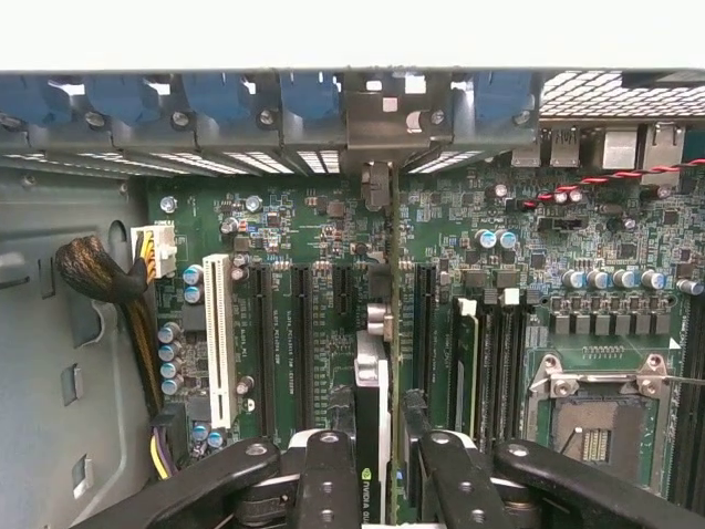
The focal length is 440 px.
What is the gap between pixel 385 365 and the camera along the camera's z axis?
0.504ft

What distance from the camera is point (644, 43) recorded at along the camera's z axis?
6.5 cm

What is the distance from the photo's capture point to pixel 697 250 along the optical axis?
0.224m

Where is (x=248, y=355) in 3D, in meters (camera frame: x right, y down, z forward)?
(-0.054, 0.048, 0.227)

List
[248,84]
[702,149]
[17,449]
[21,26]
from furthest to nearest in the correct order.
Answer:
[702,149]
[17,449]
[248,84]
[21,26]

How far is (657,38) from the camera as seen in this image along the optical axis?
6.5 cm

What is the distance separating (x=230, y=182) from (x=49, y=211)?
81mm

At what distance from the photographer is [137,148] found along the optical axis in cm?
10.9

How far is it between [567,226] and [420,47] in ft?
0.572

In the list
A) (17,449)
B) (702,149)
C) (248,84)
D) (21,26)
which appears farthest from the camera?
(702,149)

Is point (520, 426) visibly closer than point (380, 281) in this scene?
No

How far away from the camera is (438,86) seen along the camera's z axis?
0.104 m

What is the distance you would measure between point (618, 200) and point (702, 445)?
0.145 meters

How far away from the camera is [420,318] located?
0.732 feet

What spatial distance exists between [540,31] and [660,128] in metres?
0.162

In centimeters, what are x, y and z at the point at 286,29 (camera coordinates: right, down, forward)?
(-1.0, -3.5, 6.4)

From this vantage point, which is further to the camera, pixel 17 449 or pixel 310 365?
pixel 310 365

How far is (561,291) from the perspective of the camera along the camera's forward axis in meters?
0.226

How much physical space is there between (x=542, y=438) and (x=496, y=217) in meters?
0.124

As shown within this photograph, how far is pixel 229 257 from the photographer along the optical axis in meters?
0.220

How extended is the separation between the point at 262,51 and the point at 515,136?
68 mm

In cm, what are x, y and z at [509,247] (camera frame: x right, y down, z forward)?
(7.7, -0.8, 21.3)
